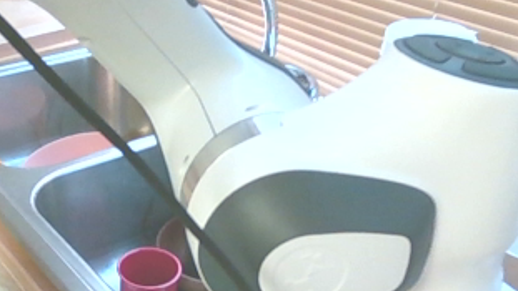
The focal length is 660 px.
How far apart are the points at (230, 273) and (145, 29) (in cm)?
14.0
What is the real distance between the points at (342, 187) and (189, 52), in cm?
12.9
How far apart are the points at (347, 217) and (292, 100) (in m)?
0.090
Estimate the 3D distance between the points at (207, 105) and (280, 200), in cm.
9.6
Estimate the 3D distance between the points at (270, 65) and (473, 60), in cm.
12.7
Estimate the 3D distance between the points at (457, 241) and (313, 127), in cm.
9.0
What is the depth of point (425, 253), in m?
0.306
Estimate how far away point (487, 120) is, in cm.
28.5
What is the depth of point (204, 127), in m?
0.344
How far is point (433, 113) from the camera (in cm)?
28.6
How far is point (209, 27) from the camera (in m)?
0.364
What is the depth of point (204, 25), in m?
0.360
